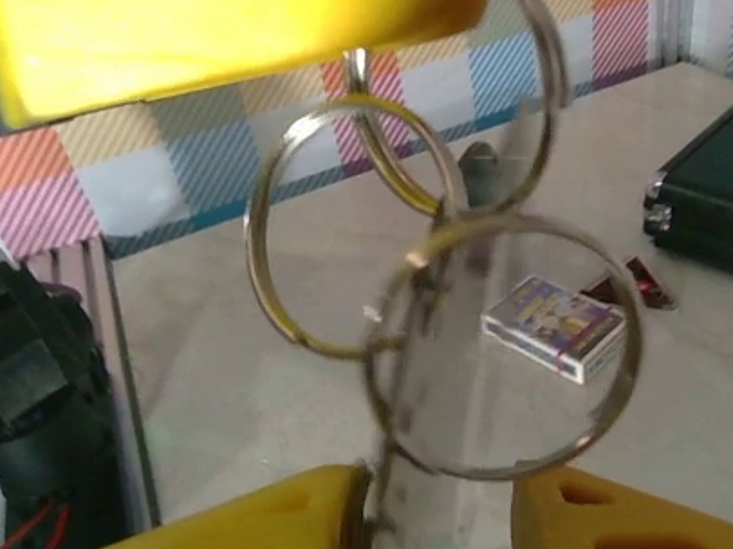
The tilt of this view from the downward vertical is 55°.
